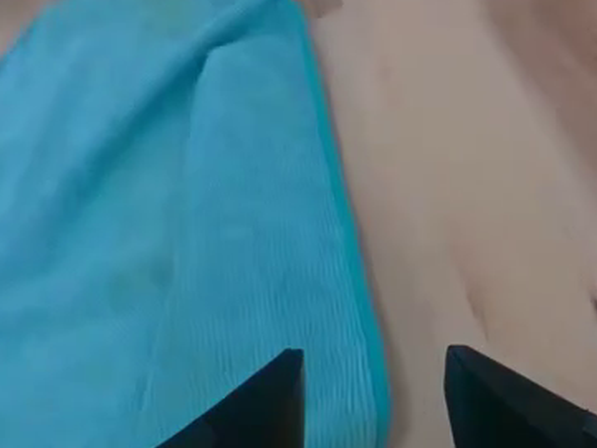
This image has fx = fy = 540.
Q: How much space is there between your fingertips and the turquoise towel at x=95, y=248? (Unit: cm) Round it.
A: 17
